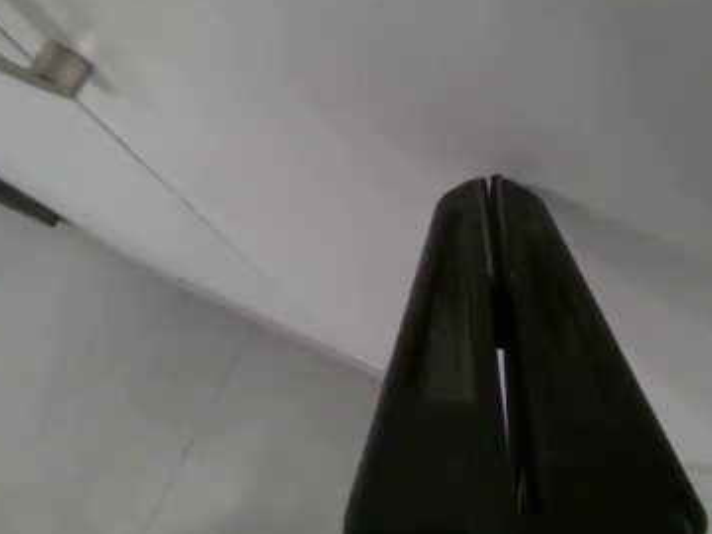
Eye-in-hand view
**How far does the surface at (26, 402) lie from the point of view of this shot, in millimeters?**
933 millimeters

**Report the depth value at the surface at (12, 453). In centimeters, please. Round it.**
92 centimeters

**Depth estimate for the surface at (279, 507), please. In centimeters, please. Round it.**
85 centimeters

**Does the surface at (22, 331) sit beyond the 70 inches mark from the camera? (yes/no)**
No

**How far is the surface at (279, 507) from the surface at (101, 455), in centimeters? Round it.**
24 centimeters

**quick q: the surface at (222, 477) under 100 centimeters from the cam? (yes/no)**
Yes

